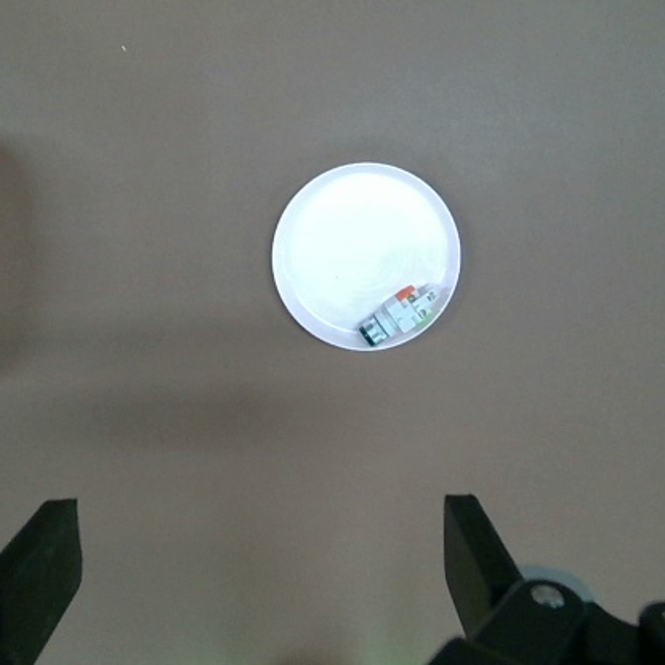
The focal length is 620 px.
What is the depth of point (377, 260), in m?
0.628
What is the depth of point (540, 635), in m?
0.094
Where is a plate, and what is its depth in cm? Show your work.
Pixel: (366, 233)
Edges: (366, 162), (366, 350)
Size in the image = 350 − 162 = 188 px
Actual size ≈ 18.6 cm
Distance = focal length × actual size / size in the image = 620 × 18.6 / 188 = 61.3 cm
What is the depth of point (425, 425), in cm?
64.6
